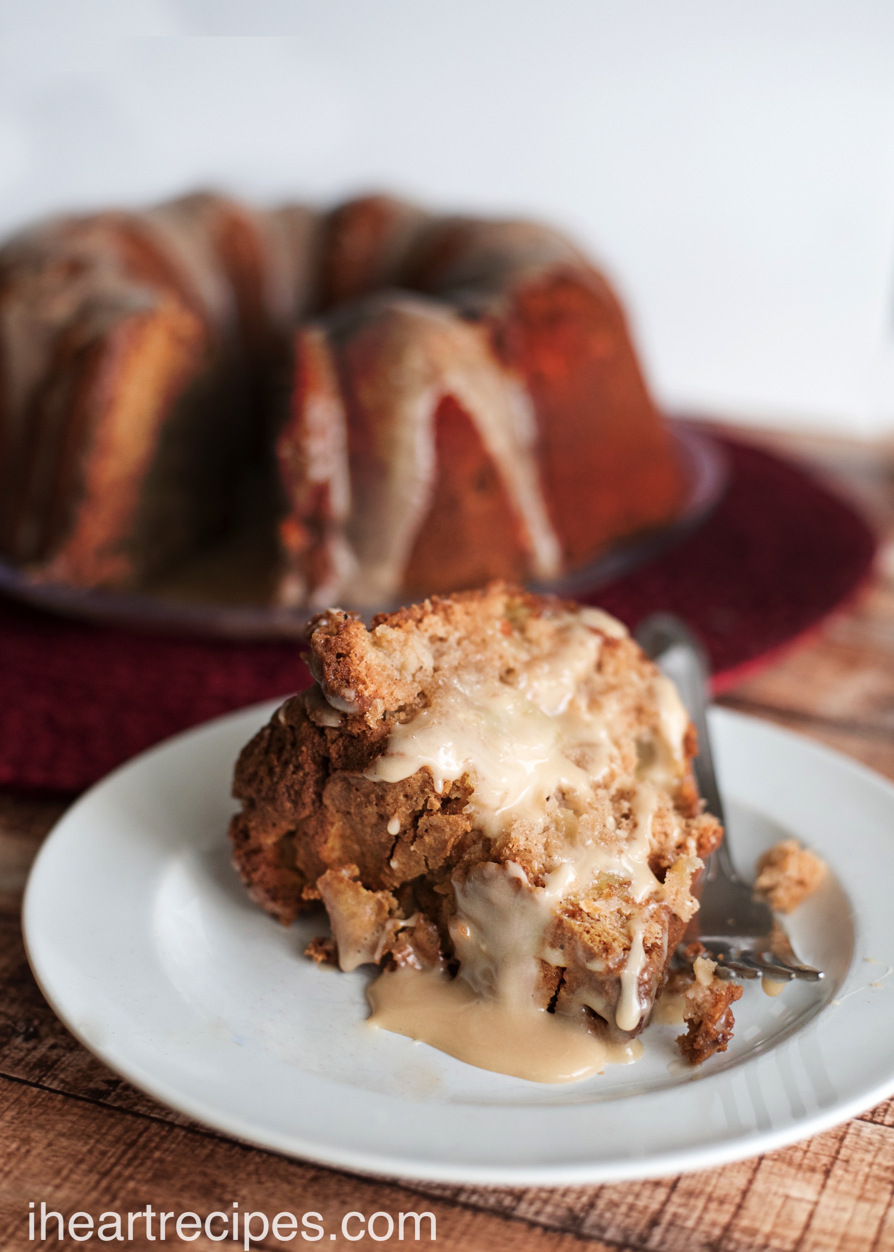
The estimated width of the bundt cake located at <490, 826> is 9 cm.
